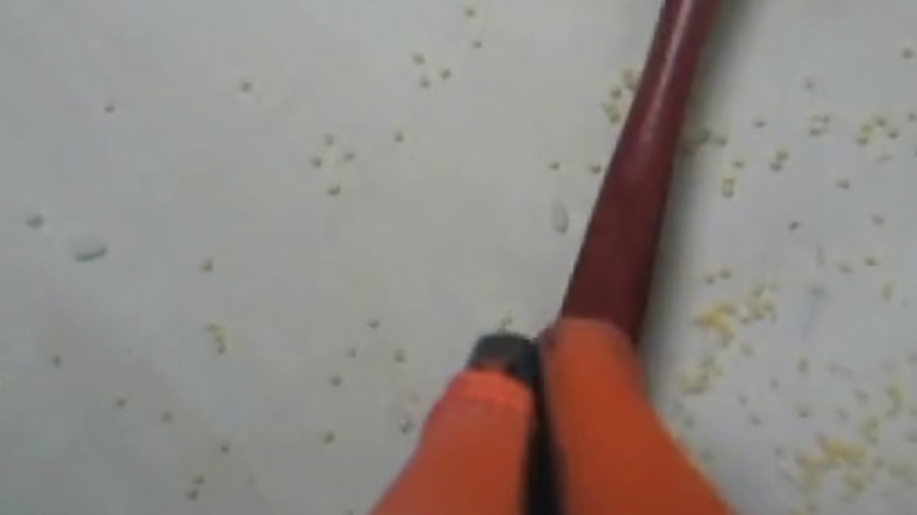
> Please state the horizontal and vertical adjustment that aligns the gripper's axis with the point near (x=679, y=57). (in cm)
2.1 cm right, then 2.6 cm up.
> Give the along-axis distance from the fingertip plane to the point near (x=679, y=57). (in cm)
5.3 cm.
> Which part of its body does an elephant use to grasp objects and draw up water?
Its trunk
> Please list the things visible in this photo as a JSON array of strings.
["dark reddish-brown handle", "small yellowish grains", "orange and black gripper fingers", "pale surface"]
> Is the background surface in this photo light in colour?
Yes, it is light.
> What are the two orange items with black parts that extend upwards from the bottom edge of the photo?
Gripper fingers
